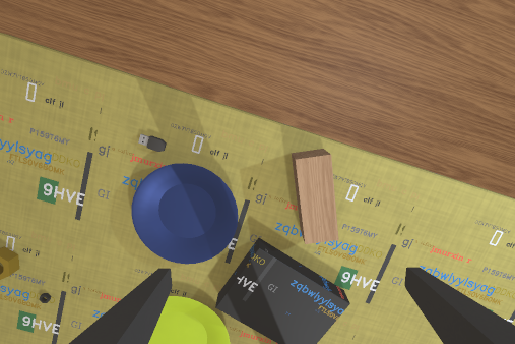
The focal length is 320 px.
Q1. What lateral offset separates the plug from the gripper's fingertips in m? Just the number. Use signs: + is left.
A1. 0.150

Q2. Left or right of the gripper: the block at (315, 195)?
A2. right

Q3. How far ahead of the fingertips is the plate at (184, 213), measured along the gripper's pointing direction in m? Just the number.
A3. 0.304

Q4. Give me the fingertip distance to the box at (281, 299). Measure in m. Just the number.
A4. 0.336

